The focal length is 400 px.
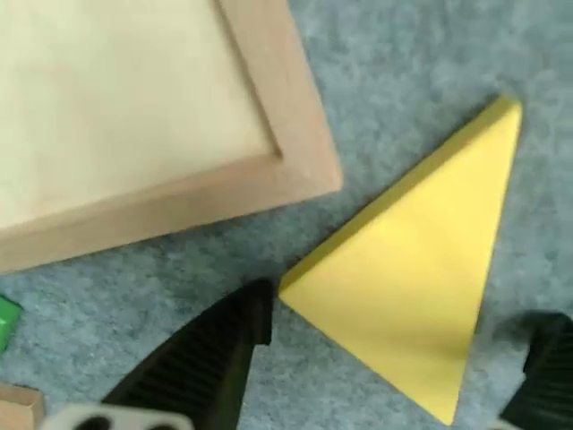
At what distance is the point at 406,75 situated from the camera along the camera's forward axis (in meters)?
0.081

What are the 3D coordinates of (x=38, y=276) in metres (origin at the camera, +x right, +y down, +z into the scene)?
(-0.081, 0.019, 0.128)

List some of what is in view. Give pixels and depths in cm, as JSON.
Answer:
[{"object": "yellow triangle", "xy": [416, 287], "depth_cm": 9.5}]

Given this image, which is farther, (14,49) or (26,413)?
(26,413)

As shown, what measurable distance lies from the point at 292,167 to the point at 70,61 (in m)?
0.054

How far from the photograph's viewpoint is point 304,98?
0.078 metres

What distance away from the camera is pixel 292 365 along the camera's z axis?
5.16 inches

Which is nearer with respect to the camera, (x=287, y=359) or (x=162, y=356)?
(x=162, y=356)

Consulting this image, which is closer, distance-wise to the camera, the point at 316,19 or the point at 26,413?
the point at 316,19

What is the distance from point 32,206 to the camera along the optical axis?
4.28 inches

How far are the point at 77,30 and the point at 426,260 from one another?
0.090 metres

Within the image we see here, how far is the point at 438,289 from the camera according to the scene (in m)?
0.095

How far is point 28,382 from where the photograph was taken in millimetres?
163

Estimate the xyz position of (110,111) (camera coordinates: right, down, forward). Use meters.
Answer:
(-0.043, -0.024, 0.093)

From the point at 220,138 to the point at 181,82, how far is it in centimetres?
1.4

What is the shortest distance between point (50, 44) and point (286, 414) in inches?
5.25

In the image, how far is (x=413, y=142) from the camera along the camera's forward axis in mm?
88

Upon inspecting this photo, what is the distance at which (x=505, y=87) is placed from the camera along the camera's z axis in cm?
7.9
